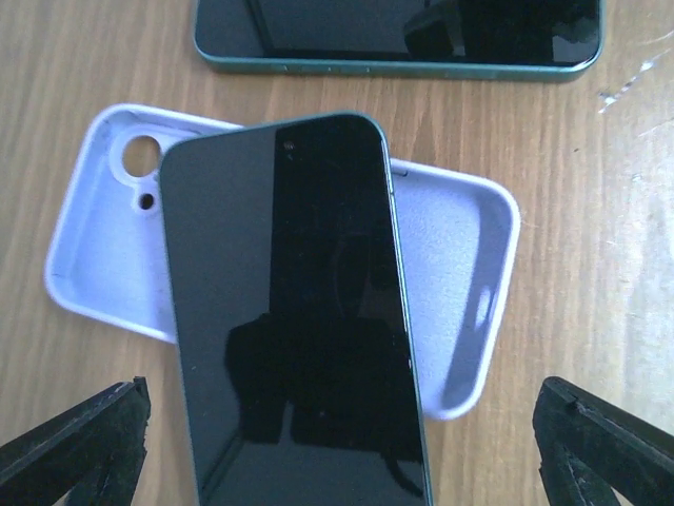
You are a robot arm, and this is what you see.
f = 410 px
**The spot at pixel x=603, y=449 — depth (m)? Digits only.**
0.068

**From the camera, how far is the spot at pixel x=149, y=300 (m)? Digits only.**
0.143

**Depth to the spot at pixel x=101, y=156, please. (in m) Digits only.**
0.152

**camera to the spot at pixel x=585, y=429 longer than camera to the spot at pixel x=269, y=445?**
no

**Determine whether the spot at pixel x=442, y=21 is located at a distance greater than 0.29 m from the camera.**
no

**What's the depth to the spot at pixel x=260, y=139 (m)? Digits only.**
0.122

